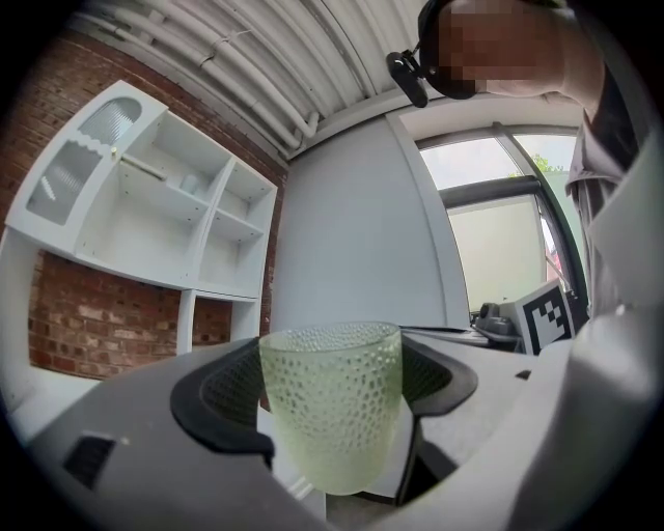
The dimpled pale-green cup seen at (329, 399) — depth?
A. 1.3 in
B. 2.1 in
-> B
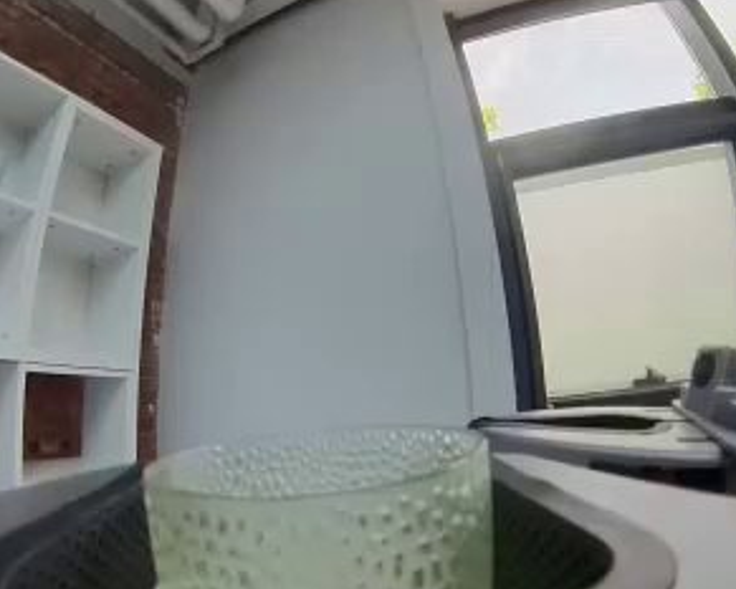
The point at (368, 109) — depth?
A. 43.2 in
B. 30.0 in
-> A
